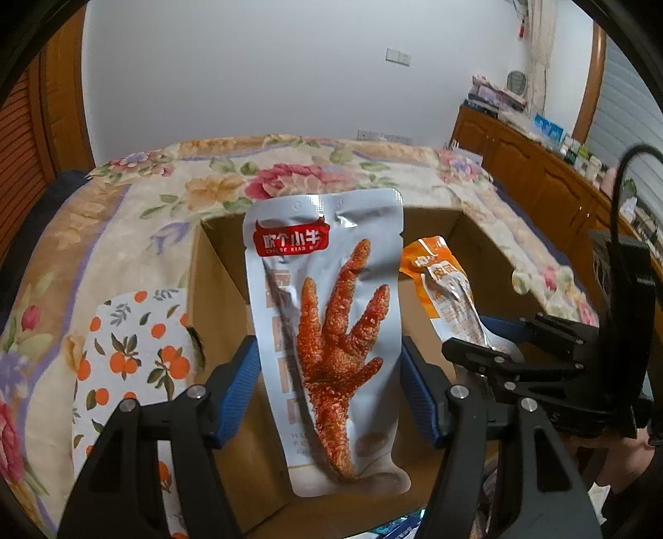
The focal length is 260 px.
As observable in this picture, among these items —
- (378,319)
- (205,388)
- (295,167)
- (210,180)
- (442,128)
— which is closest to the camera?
(205,388)

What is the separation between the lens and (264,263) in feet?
0.38

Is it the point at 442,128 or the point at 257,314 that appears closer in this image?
the point at 257,314

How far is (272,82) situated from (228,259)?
4.679ft

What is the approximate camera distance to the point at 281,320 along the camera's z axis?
0.12 meters

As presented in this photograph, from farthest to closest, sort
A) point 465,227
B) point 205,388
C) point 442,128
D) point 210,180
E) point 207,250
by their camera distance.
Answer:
point 442,128
point 210,180
point 465,227
point 207,250
point 205,388

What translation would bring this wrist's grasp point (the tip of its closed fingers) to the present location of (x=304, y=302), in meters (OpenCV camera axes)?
(-0.010, -0.023, -0.022)

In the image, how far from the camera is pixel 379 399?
4.29 inches

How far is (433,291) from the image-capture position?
203mm

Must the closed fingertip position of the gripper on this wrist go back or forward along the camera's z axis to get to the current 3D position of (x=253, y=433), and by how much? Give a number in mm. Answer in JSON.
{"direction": "forward", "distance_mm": 40}

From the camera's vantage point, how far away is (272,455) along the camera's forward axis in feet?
0.59

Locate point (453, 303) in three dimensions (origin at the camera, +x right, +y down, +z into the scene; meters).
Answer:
(0.102, 0.023, 0.192)

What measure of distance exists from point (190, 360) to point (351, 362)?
216 millimetres

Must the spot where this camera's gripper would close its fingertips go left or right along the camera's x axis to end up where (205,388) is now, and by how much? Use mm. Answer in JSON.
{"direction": "left", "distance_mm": 41}

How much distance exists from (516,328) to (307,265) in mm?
187

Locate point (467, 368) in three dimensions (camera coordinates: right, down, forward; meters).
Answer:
(0.097, 0.065, 0.151)

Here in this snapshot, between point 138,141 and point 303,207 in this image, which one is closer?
point 303,207

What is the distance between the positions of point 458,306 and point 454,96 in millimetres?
1953

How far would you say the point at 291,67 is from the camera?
3.558ft

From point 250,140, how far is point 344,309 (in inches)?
30.39

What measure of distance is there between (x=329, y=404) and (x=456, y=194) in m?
0.77

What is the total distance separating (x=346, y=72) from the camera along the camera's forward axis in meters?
1.17

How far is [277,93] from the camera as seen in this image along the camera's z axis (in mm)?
1188

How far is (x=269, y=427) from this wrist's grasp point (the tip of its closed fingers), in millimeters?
141

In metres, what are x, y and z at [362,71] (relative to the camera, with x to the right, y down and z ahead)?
(0.201, -1.243, 1.179)

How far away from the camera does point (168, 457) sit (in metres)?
0.16
